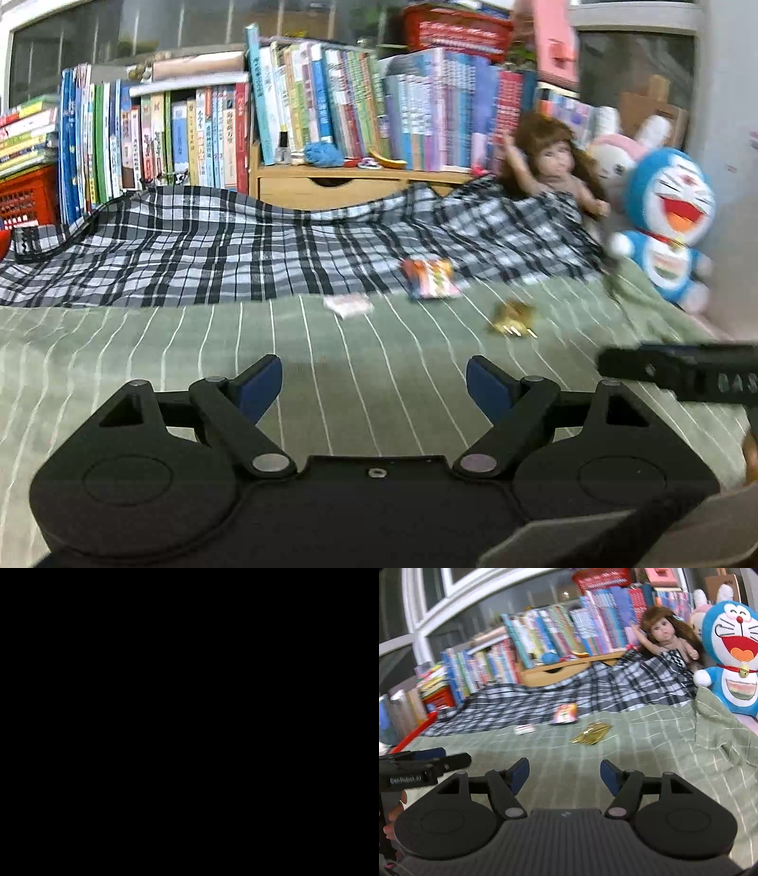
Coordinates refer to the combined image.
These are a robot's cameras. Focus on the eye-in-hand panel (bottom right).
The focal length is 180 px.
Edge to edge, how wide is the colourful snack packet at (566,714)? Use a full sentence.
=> Measured across, the colourful snack packet at (566,714) comes to 5.2 centimetres.
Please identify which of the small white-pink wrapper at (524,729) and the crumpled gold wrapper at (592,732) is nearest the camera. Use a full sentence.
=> Of the small white-pink wrapper at (524,729) and the crumpled gold wrapper at (592,732), the lower depth value goes to the crumpled gold wrapper.
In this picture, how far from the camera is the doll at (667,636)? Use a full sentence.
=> The doll at (667,636) appears at a camera distance of 37.8 centimetres.
